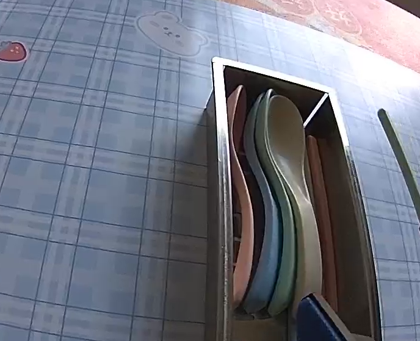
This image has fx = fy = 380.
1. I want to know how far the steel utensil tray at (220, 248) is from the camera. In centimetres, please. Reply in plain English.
The depth of the steel utensil tray at (220, 248) is 17.6 cm.
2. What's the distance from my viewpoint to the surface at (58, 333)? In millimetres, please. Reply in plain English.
Looking through the camera, the surface at (58, 333) is about 163 mm away.
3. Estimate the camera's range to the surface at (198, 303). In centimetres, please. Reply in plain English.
The estimated depth of the surface at (198, 303) from the camera is 19.6 cm.
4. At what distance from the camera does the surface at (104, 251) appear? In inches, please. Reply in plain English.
Seen from the camera, the surface at (104, 251) lies at a depth of 7.7 in.
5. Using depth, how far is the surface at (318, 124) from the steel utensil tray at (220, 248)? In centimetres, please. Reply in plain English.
The Euclidean distance from the surface at (318, 124) to the steel utensil tray at (220, 248) measures 14.2 cm.
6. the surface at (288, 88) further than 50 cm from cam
no
